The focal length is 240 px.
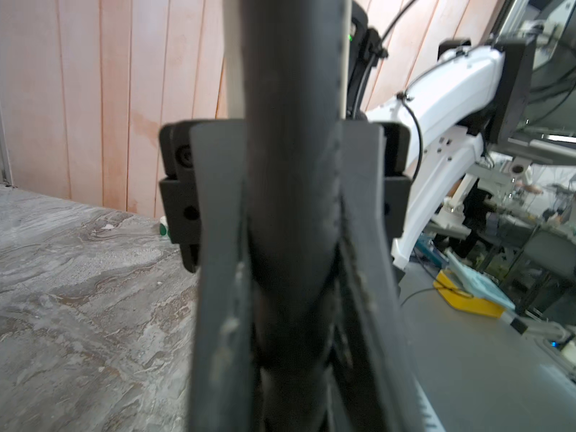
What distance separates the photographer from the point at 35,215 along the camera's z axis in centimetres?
45.3

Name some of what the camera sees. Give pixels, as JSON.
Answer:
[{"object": "black handle", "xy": [291, 149]}]

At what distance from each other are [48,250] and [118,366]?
0.249 metres

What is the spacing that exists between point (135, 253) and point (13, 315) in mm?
165

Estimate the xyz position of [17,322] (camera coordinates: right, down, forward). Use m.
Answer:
(-0.310, 0.115, 0.283)

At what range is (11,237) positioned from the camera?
392 mm

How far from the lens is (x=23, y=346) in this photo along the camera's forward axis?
0.263m

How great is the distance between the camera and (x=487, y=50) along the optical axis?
0.942ft

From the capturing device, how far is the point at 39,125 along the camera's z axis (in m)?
0.533

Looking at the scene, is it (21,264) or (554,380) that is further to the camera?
(554,380)

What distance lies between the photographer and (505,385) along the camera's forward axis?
39.7 centimetres

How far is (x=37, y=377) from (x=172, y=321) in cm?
13.1

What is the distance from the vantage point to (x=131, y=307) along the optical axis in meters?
0.339

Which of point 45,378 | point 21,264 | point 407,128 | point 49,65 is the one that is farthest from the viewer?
point 49,65

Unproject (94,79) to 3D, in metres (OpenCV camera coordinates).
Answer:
(-0.398, -0.265, 0.515)

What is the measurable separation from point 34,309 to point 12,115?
0.456m

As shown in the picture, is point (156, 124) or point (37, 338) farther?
point (156, 124)

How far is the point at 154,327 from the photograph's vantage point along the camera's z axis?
1.055ft
